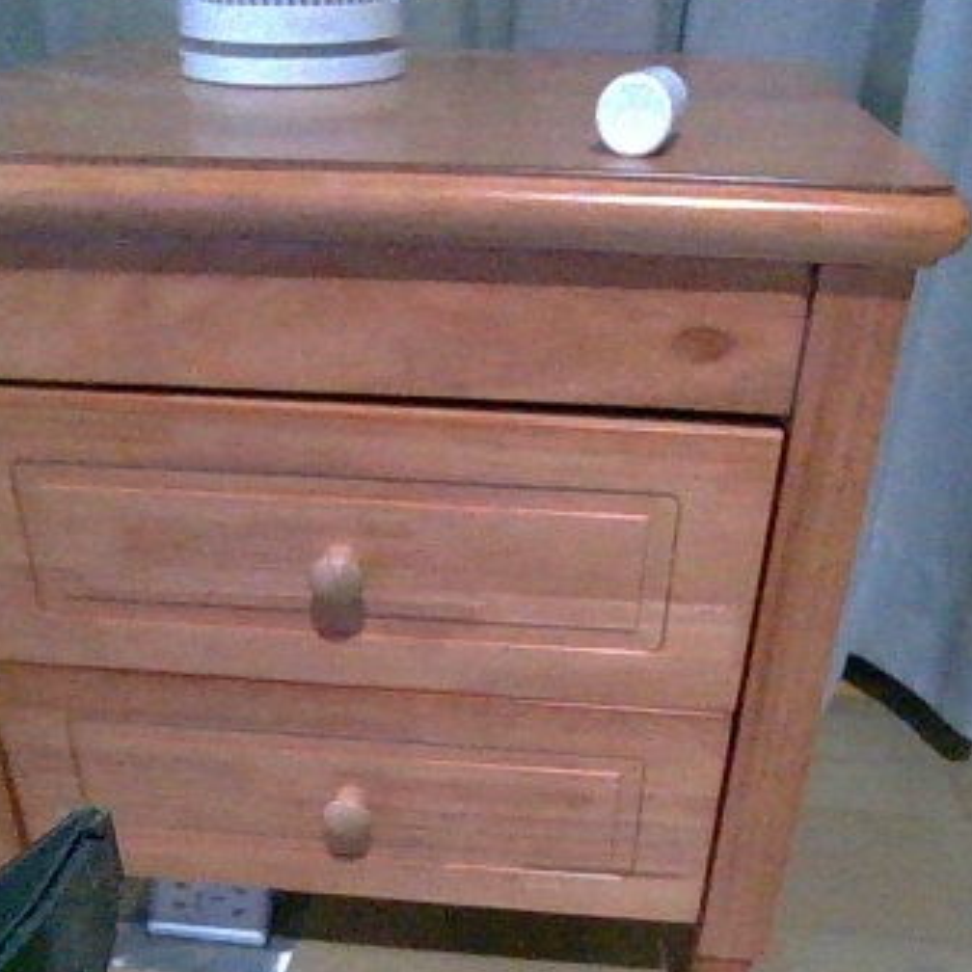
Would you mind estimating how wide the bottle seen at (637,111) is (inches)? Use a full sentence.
The bottle seen at (637,111) measures 1.3 in across.
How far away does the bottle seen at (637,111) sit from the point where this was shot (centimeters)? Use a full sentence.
Along the camera's viewing axis, the bottle seen at (637,111) is 43.9 cm out.
